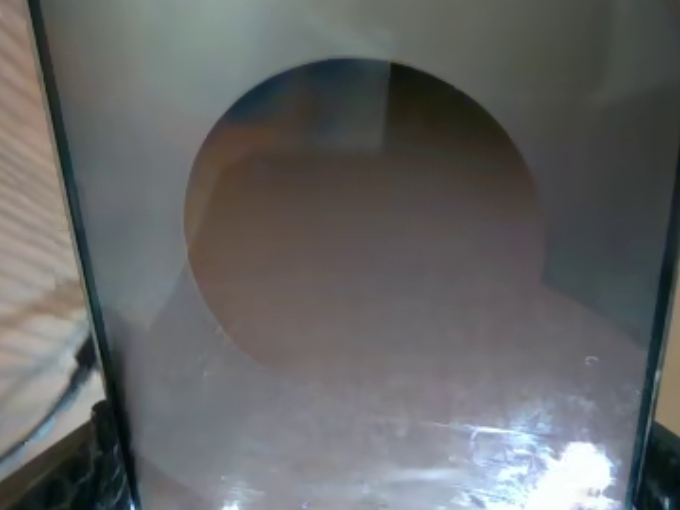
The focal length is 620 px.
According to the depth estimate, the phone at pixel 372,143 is 77 millimetres from the camera.
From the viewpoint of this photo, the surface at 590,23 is 68 millimetres away.
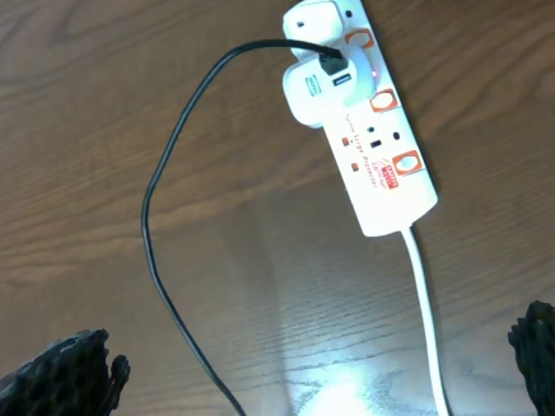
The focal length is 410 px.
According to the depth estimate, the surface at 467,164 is 334 millimetres from the camera.
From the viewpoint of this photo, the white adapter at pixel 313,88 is 311 millimetres away.
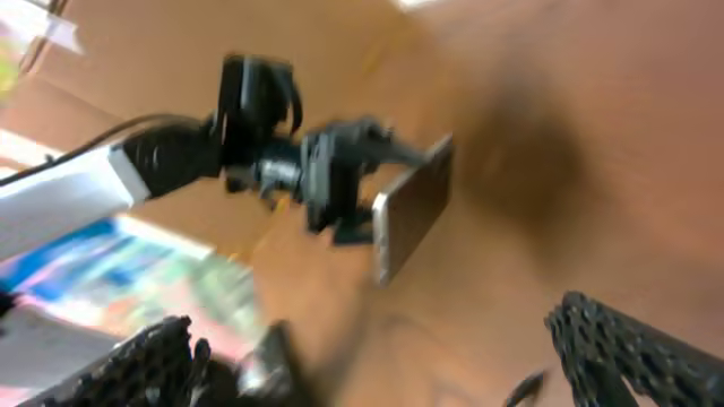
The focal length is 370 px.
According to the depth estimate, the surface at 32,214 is 290 millimetres from the camera.
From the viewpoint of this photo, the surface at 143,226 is 883 millimetres away.
